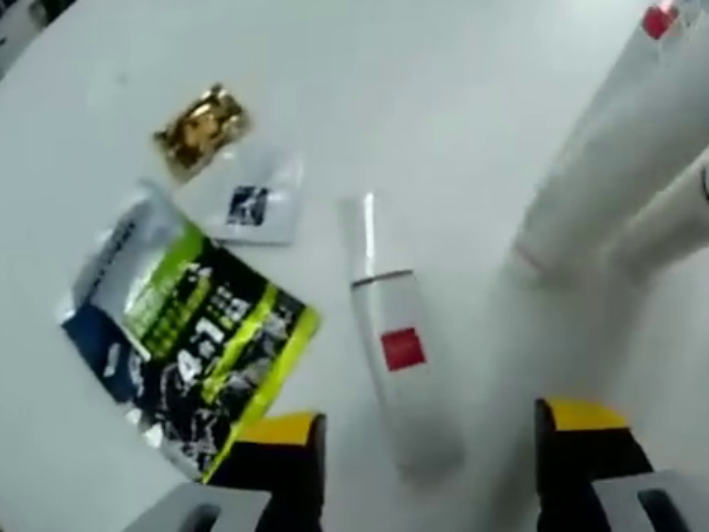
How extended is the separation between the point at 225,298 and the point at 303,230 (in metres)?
0.055

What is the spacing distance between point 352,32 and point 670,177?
258mm

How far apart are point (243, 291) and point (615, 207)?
16.5 centimetres

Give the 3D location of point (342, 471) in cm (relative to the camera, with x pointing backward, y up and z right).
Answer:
(-14.7, -9.7, -1.0)

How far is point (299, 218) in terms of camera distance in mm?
187

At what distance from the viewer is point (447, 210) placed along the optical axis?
18.2 centimetres

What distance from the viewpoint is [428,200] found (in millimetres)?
185

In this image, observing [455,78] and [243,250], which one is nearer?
[243,250]

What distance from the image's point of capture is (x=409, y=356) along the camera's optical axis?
0.134 metres

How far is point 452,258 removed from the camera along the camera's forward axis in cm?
17.4

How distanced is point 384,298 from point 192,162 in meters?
0.157

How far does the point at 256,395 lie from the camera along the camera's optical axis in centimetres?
16.0

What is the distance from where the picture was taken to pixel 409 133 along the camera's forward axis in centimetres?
20.0

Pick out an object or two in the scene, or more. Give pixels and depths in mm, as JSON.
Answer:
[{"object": "gold packet", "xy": [200, 129], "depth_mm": 215}, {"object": "red label", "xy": [390, 344], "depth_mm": 135}, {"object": "round white table", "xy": [432, 47], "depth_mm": 226}, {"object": "white sachet", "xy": [253, 202], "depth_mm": 192}]

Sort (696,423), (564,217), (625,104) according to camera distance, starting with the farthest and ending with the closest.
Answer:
(696,423) > (564,217) > (625,104)

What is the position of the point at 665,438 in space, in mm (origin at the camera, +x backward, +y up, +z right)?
(-126, -109, 173)

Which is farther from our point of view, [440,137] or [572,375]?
[440,137]

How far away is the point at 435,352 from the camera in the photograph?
0.160 meters
